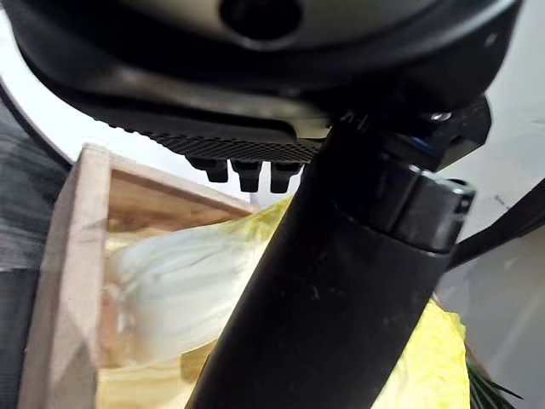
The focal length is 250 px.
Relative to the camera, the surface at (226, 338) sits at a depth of 0.063 m.
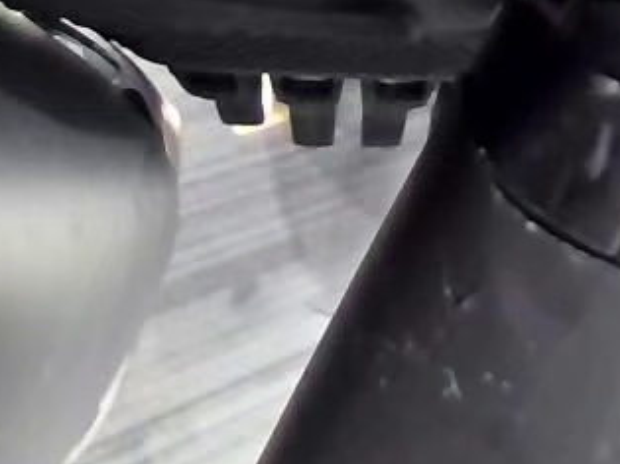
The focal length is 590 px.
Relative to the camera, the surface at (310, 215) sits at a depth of 0.730 m.
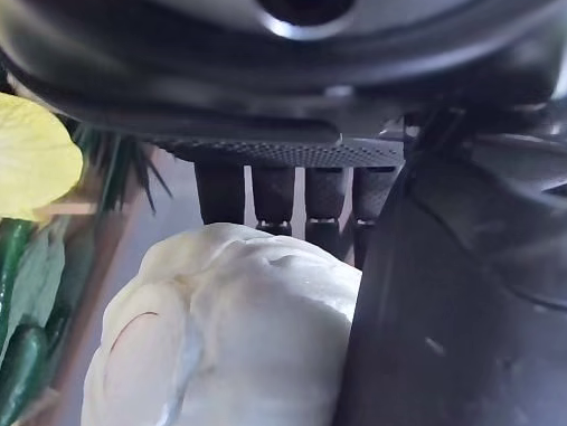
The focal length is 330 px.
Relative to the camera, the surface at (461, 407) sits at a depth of 0.040 m.
